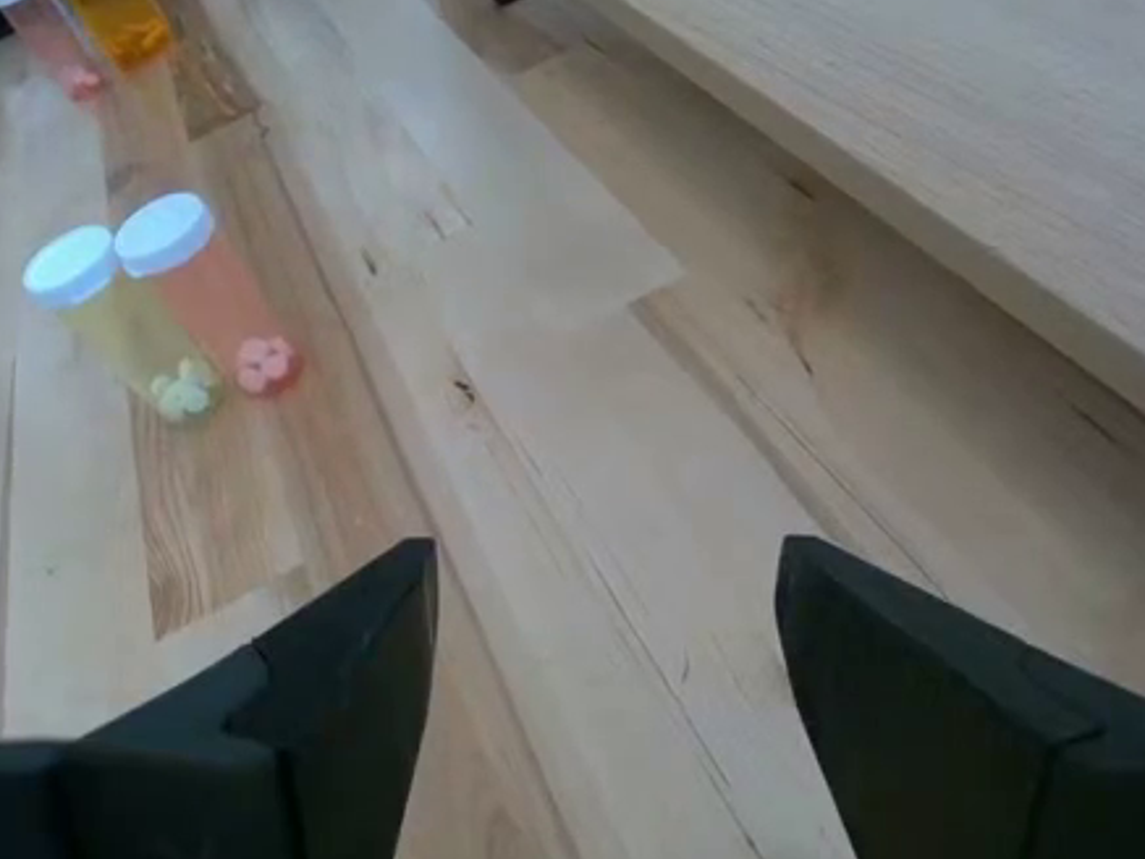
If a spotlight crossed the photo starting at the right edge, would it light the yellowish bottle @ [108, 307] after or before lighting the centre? After
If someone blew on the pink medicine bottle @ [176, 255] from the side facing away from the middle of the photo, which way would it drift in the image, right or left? Right
